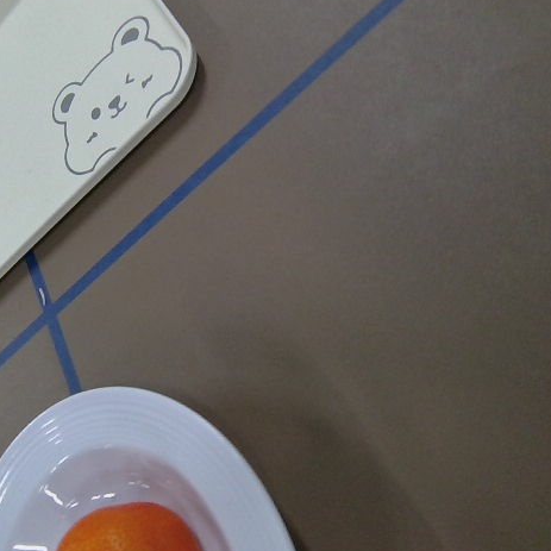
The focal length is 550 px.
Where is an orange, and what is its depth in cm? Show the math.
Position in the image: (137, 534)
Opposite edges: (66, 534), (193, 534)
Size in the image = 193 - 66 = 127 px
True size ≈ 6.0 cm
Depth = focal length · true size / size in the image = 550 · 6.0 / 127 = 26.0 cm
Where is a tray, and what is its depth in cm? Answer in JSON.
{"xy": [55, 86], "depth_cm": 44.4}
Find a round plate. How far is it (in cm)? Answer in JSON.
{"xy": [110, 445], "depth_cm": 28.6}
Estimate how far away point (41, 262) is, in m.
0.403
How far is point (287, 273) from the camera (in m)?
0.290
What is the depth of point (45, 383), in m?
0.369
